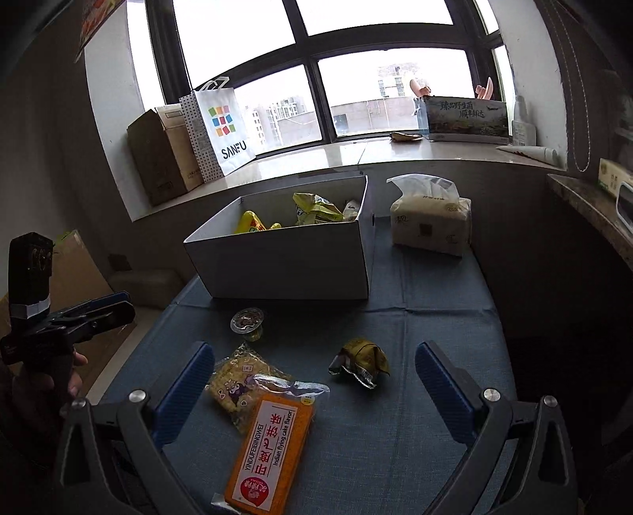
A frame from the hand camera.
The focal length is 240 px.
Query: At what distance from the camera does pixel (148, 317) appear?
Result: about 34.3 inches
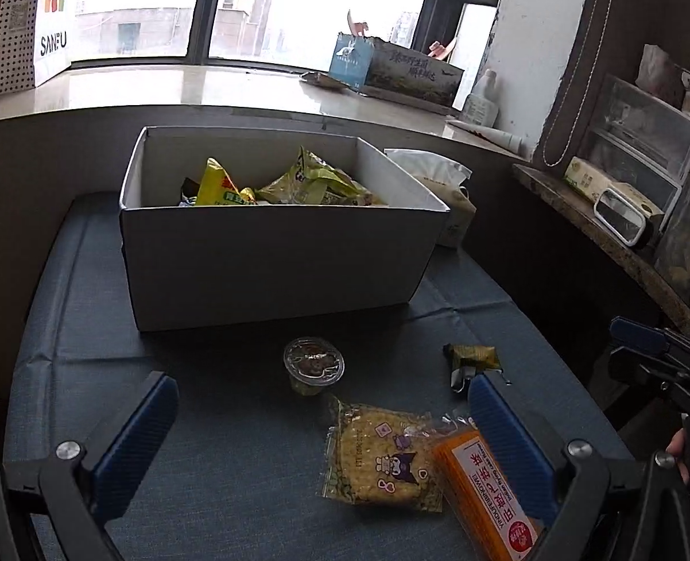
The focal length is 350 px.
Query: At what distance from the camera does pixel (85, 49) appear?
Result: about 24.6 inches
